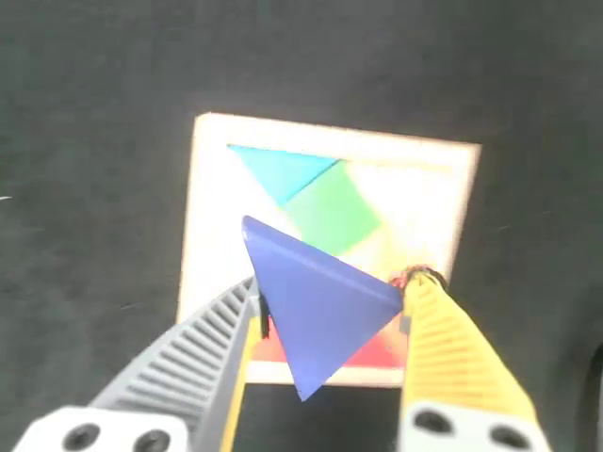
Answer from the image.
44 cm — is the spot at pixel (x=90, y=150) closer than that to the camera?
Yep
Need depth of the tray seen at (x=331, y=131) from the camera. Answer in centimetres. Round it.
18 cm
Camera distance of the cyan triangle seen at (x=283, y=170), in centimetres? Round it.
18 cm
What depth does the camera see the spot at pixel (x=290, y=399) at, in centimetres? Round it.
21 cm
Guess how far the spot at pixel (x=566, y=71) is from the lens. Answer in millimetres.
184 mm
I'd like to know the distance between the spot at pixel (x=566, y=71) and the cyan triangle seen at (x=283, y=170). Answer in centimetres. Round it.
13 cm
